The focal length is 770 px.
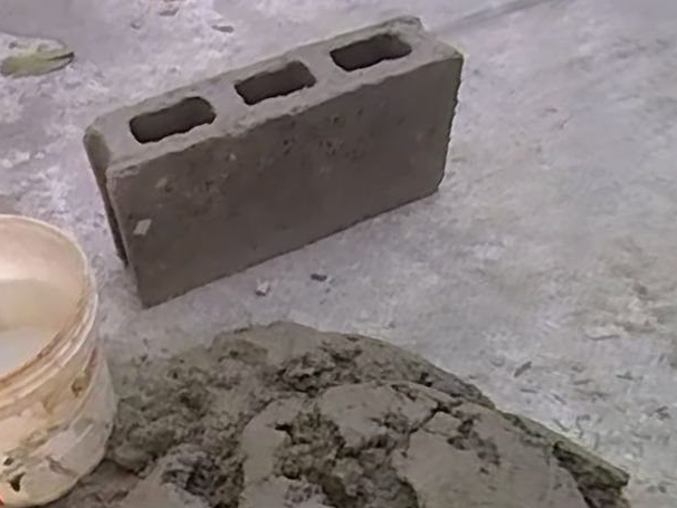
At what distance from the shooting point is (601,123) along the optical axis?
3.473ft

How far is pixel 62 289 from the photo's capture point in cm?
69.0

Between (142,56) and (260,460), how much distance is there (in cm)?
86.4

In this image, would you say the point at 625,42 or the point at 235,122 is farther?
the point at 625,42

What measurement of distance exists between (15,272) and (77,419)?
0.528ft

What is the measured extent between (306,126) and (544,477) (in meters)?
0.406

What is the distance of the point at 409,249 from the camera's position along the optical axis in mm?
899

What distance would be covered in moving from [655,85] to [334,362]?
0.694m

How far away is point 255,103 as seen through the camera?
76.8 centimetres

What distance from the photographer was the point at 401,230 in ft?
3.025

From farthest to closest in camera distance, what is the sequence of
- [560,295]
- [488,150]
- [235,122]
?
[488,150] > [560,295] > [235,122]

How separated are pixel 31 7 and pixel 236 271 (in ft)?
2.759

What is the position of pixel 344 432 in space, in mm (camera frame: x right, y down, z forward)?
(4, 127, 554)

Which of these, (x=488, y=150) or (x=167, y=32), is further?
(x=167, y=32)

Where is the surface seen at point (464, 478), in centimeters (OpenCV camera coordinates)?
(8.1, 14.6, 51.4)

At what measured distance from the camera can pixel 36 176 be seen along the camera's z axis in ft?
3.289

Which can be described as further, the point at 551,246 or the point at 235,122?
the point at 551,246

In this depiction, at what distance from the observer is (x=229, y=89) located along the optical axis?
784mm

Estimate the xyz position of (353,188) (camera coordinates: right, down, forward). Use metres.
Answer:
(0.016, -0.074, 0.881)

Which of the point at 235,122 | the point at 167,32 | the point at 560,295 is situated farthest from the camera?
the point at 167,32

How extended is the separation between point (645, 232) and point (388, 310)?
0.309m

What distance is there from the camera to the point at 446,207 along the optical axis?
3.103 ft

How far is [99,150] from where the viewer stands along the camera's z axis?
73.8cm
